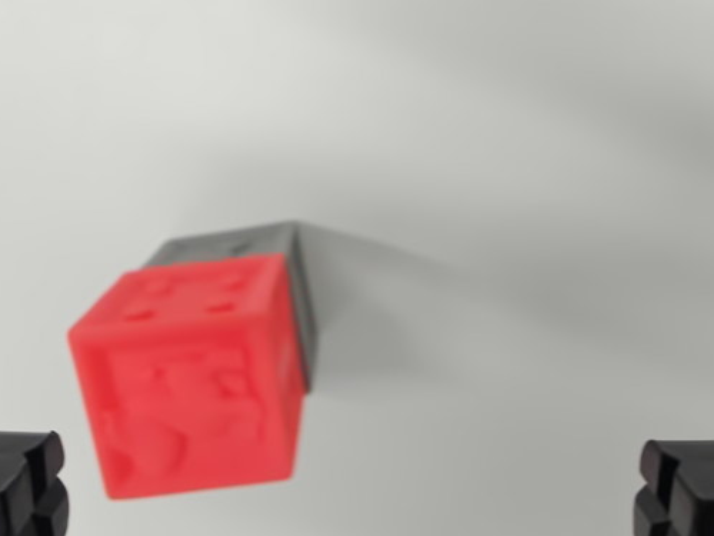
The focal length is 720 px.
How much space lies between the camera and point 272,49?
281 millimetres

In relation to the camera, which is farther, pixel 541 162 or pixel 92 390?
pixel 541 162

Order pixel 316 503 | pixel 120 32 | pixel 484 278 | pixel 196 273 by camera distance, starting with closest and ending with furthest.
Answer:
pixel 196 273
pixel 120 32
pixel 484 278
pixel 316 503

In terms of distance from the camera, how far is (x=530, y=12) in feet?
0.908

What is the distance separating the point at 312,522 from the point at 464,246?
0.148 m

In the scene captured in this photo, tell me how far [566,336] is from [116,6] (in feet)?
0.741

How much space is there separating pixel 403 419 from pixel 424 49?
0.521 feet

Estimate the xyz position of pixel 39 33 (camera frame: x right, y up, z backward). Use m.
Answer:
(-0.122, 0.090, -0.281)

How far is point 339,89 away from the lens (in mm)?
285

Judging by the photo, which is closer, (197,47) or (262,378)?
(262,378)

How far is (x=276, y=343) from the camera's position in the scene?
0.212 metres

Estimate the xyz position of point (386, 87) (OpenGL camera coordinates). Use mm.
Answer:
(12, 71, -285)

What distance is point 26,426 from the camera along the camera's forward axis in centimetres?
32.6

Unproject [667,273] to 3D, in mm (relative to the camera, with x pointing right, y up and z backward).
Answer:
(131, -2, -304)

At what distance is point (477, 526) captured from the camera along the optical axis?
338 millimetres

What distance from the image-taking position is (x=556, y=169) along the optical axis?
0.962 feet

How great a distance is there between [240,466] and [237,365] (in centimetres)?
3.2

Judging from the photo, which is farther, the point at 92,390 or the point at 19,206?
the point at 19,206

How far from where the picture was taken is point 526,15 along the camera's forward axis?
0.909 ft

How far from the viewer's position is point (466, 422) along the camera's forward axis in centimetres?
32.4

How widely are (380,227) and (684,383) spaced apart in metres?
0.151

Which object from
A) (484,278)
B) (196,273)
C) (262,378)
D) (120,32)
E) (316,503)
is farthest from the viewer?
(316,503)
